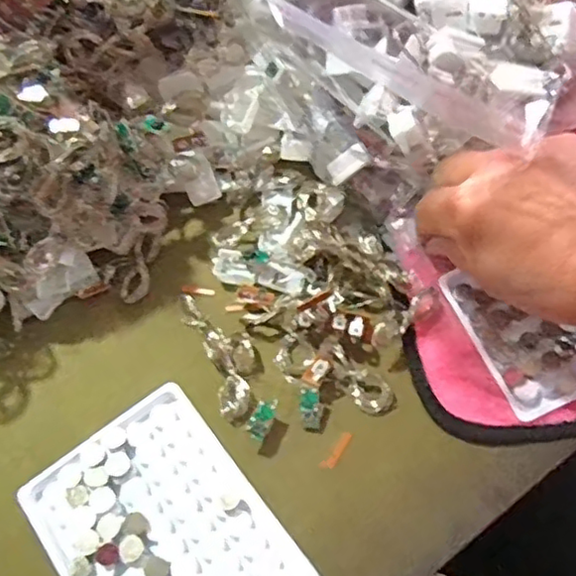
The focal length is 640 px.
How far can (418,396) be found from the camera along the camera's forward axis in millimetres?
352

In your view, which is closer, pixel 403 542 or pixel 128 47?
pixel 403 542

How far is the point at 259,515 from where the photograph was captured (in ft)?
1.039

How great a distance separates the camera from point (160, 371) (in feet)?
1.218

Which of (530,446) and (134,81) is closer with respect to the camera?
(530,446)

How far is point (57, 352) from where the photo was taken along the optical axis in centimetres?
38.7

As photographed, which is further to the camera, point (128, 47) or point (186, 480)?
point (128, 47)

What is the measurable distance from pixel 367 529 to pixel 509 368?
4.54 inches

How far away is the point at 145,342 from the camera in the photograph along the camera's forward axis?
0.380 metres

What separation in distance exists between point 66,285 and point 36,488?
0.396 ft

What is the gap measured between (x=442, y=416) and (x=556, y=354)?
72mm

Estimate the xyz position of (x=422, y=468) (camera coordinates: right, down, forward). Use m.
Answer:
(0.071, 0.096, 0.336)

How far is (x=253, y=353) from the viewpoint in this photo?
365 mm

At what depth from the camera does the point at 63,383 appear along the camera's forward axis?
379 mm

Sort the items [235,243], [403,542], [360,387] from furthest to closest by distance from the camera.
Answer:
[235,243] > [360,387] > [403,542]

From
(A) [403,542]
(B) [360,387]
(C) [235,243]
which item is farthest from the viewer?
(C) [235,243]

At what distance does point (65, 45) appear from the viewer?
1.235ft

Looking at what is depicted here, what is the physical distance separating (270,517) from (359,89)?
0.243 meters

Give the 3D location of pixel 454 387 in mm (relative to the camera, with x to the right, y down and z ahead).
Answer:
(91, 54, 348)

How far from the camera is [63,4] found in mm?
368

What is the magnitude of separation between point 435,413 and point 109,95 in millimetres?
280

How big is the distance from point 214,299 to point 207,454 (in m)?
0.098

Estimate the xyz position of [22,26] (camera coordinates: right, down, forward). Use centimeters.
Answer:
(-14.7, -14.5, 36.6)
